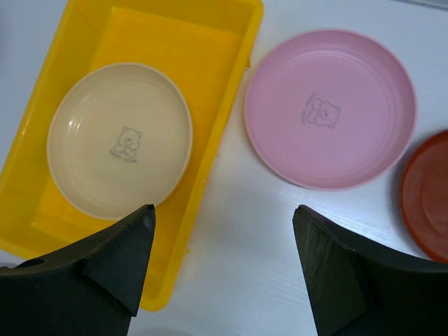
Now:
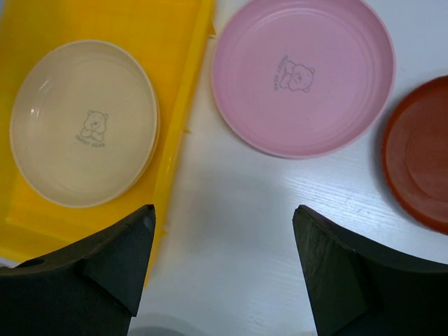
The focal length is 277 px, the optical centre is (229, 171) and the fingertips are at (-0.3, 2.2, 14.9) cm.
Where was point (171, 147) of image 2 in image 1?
[205, 170]
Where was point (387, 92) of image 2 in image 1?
[408, 135]
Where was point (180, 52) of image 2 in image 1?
[216, 80]
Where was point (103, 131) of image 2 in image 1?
[136, 148]
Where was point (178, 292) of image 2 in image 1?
[194, 308]
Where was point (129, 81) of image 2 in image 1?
[166, 104]
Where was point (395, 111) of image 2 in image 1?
[415, 153]
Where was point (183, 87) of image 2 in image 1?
[222, 116]
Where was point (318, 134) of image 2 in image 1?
[339, 169]
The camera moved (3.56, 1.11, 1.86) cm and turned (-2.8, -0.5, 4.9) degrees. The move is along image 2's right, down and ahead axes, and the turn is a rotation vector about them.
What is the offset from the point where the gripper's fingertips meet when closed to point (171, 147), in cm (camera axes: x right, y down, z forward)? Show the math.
In image 1: (205, 170)
Lens distortion: small
Without the rotation = (205, 170) rotated by (2.8, 0.5, -4.9) degrees = (207, 158)
Shift in x = 207 - 171 = 36 px
Pixels from centre = 207 - 229 = -22 px
Depth = (focal length * move right - pixels from centre * move ahead) / shift = (277 * 3.56 - (-22) * 1.86) / 36 = (986.12 - (-40.92)) / 36 = 1027.04 / 36 = 28.5 cm
Right of the camera = (x - centre x) * depth / focal length = (171 - 229) * 28.5 / 277 = -6.0 cm
Down from the camera = (y - centre y) * depth / focal length = (147 - 171) * 28.5 / 277 = -2.5 cm
From the fingertips = (right, down, depth) - fingertips = (-6.0, -2.5, 28.5) - (-0.3, 2.2, 14.9) = (-5.7, -4.7, 13.6) cm
Would the fingertips close on that exact spot? no
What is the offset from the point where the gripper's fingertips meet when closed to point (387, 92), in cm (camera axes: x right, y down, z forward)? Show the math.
In image 1: (408, 135)
Lens distortion: small
Without the rotation = (408, 135) rotated by (2.8, 0.5, -4.9) degrees = (409, 105)
Shift in x = 409 - 387 = 22 px
Pixels from centre = 409 - 229 = 180 px
Depth = (focal length * move right - pixels from centre * move ahead) / shift = (277 * 3.56 - 180 * 1.86) / 22 = (986.12 - 334.8) / 22 = 651.32 / 22 = 29.6 cm
Right of the camera ~ 17.2 cm
Down from the camera ~ -8.6 cm
From the fingertips = (right, down, depth) - fingertips = (17.2, -8.6, 29.6) - (-0.3, 2.2, 14.9) = (17.5, -10.8, 14.7) cm
Would the fingertips close on that exact spot? no
